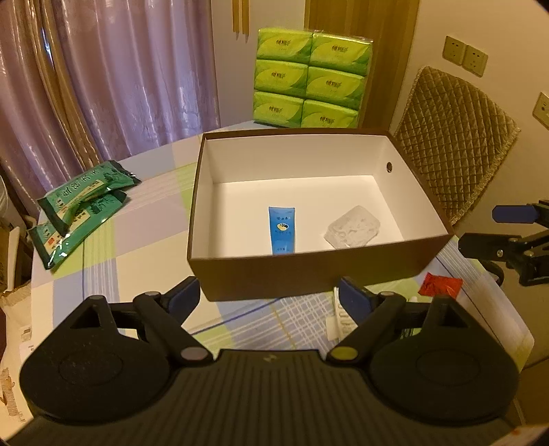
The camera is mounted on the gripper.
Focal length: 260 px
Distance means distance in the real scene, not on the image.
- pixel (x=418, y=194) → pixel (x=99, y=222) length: 55.9 centimeters
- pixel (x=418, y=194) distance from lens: 35.1 centimeters
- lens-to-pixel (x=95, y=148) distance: 108.1 centimeters
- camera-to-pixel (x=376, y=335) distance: 6.8 centimeters
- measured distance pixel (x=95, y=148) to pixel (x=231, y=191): 109.2 centimeters
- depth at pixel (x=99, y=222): 40.4 centimeters
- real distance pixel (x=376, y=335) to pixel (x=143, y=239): 41.3 centimeters
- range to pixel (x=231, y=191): 47.0 centimeters
